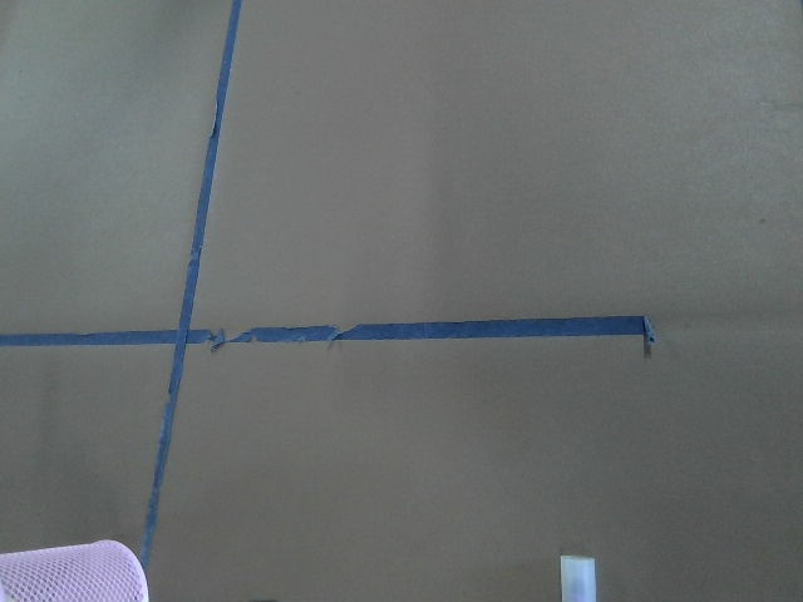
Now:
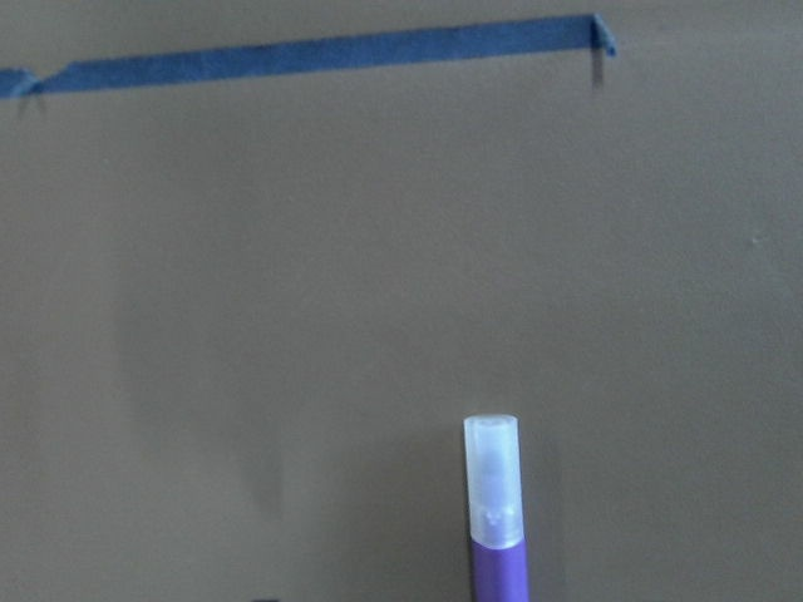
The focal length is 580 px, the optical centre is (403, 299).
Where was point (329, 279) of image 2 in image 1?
[484, 455]
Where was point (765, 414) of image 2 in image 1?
[768, 579]
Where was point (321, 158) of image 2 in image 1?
[484, 385]
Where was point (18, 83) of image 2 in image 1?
[330, 333]
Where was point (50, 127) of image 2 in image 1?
[343, 357]
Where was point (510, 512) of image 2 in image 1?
out of view
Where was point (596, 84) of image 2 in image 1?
[646, 355]
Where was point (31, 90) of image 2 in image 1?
[336, 338]
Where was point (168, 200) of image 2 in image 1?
[399, 401]
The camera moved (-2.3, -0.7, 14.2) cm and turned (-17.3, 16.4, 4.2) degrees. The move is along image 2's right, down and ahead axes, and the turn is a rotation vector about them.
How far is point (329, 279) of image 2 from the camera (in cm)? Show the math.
Match in image 1: (484, 455)
Lens distortion: small
Without the rotation = (484, 455) rotated by (17.3, -16.4, -4.2) degrees = (320, 275)
Parallax in x = 320 - 329 = -9 px, too small to triangulate
Depth by eye ≈ 18.4 cm
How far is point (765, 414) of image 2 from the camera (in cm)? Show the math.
Match in image 1: (768, 579)
Lens distortion: small
Without the rotation = (768, 579) rotated by (17.3, -16.4, -4.2) degrees = (557, 349)
Parallax in x = 557 - 765 = -208 px
Pixels from centre = 557 - 403 = 154 px
Depth = (focal length × move right - pixels from centre × move ahead) / parallax = (580 × (-2.3) - 154 × 14.2) / (-208) = (-1334 - 2186.8) / (-208) = -3520.8 / (-208) = 16.9 cm
